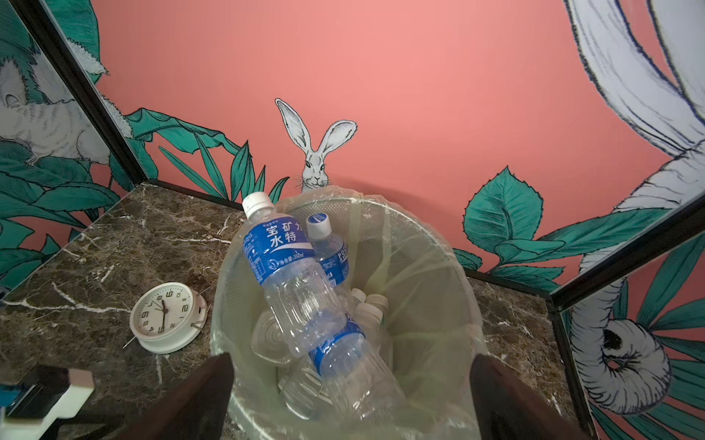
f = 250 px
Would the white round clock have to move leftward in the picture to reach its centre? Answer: no
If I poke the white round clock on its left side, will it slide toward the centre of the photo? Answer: yes
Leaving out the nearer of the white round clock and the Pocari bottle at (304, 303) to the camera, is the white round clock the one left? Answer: yes
